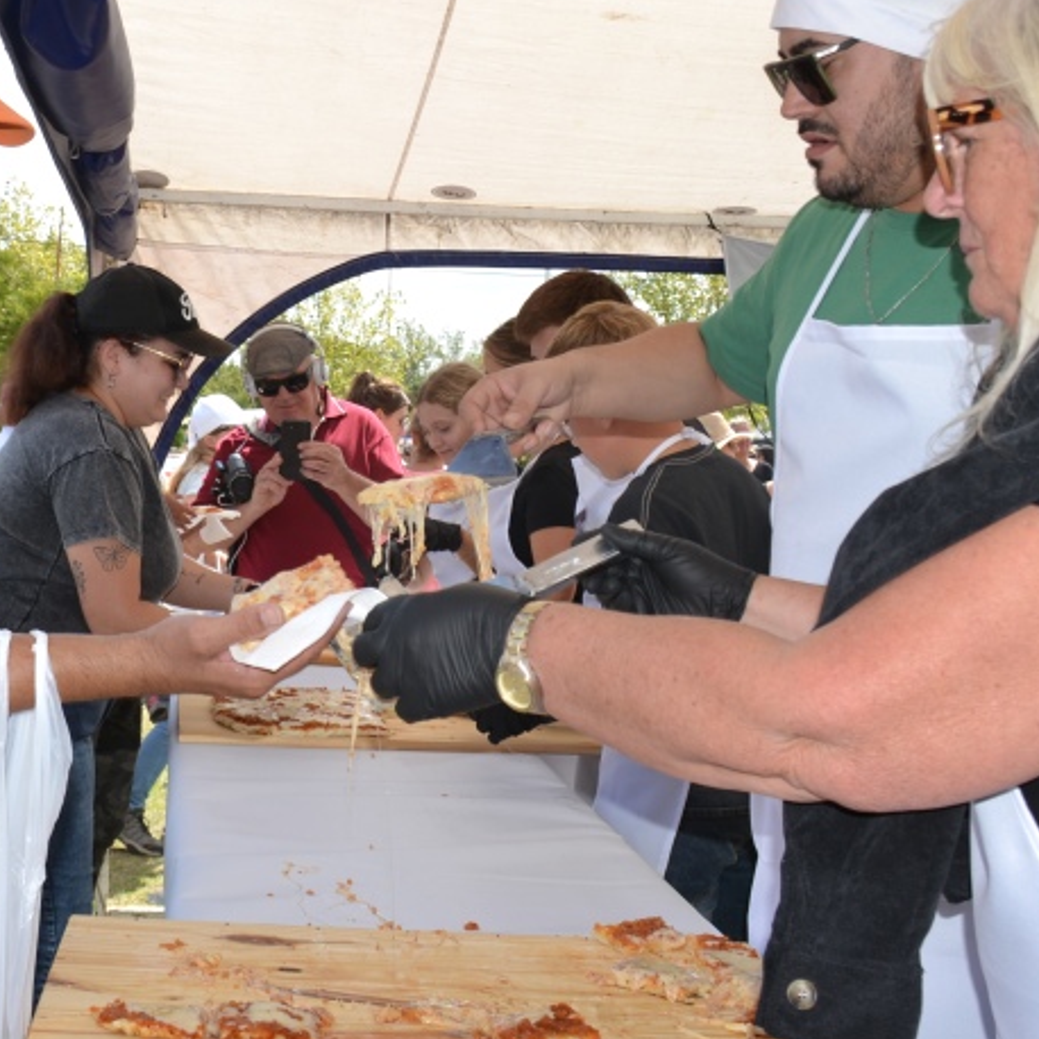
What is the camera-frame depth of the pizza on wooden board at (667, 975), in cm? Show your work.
Edge pixels: (592, 934), (759, 990)
Real size parallel to the image plane ≈ 23.5 cm
Apparent size = √((759 - 592)² + (990 - 934)²) = 176 px
Focal length ≈ 1500 px
Depth = focal length · real size / apparent size = 1500 · 23.5 / 176 = 200.3 cm
